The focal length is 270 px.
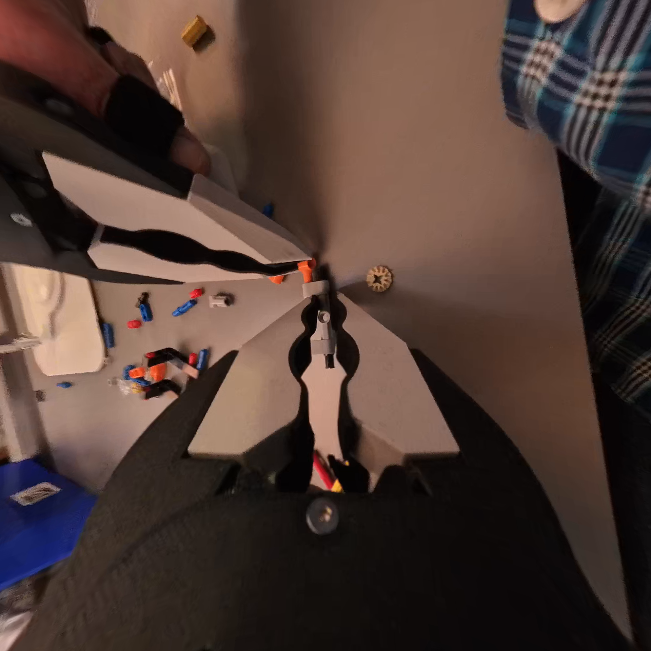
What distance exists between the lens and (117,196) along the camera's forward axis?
98mm

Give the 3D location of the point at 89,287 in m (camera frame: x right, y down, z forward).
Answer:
(-0.230, -0.037, 0.266)

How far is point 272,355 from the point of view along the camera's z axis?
0.303 feet

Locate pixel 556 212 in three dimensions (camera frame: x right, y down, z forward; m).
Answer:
(0.089, -0.043, 0.105)

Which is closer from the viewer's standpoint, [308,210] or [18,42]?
[18,42]

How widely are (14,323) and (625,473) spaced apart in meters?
0.62

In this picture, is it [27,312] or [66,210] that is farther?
[27,312]

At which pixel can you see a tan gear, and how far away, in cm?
(378, 278), 13.9 cm

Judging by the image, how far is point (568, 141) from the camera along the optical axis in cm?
7.6

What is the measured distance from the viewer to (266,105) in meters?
0.15

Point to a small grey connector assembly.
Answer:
(322, 331)

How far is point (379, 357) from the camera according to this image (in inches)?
3.59

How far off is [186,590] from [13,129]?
12.3 cm

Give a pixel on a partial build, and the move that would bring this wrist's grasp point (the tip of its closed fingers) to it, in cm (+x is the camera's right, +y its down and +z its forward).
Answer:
[158, 373], offset (-14.0, 5.6, 7.8)

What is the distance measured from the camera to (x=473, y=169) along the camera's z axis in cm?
11.5

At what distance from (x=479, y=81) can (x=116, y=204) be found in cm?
14.9

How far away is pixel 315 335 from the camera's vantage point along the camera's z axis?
0.514 ft

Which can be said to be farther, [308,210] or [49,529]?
[49,529]

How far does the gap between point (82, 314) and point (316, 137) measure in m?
0.29

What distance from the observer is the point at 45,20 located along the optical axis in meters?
0.08
